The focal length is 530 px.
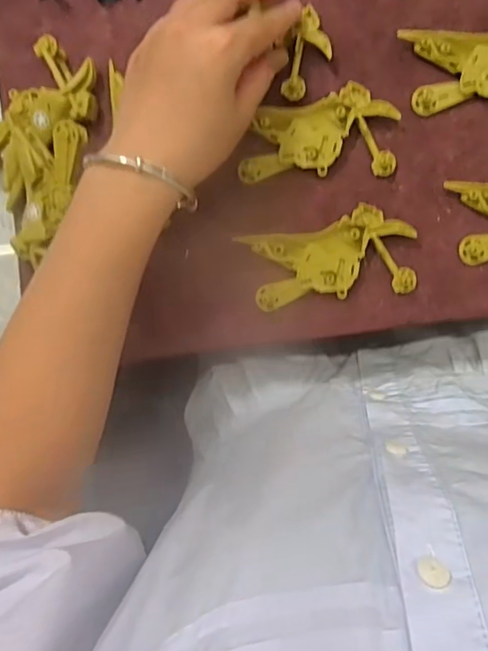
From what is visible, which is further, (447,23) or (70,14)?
(70,14)

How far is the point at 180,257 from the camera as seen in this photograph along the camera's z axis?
341 millimetres

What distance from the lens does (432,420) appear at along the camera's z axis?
30.3 centimetres

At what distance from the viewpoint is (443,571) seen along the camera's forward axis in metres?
0.20

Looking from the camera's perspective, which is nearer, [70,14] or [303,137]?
[303,137]

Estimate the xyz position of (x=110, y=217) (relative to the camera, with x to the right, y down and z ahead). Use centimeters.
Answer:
(-6.5, -5.4, 26.4)

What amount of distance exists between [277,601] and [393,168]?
0.766 feet

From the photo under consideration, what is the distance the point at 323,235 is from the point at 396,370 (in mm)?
117

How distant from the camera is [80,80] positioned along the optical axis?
0.33 meters

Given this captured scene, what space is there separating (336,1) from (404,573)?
1.023 feet

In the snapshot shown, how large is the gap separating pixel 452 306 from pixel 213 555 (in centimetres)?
19.1

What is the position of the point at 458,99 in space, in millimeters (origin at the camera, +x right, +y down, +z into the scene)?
(128, -135, 290)

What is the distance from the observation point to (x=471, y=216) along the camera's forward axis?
0.30m

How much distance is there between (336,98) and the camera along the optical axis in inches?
11.84

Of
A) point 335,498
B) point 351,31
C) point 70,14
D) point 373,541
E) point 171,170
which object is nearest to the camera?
point 373,541

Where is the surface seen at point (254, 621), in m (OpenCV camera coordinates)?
(0.005, 0.102, 0.197)

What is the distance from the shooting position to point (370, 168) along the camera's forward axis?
30.9 centimetres

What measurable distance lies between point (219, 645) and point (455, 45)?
31.6 cm

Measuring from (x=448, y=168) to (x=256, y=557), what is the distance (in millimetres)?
234

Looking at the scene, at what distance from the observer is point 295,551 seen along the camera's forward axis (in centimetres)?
21.9

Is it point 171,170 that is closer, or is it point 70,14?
point 171,170

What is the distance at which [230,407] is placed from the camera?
1.290 feet

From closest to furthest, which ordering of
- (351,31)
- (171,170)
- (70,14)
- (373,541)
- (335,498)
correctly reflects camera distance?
(373,541) < (335,498) < (171,170) < (351,31) < (70,14)
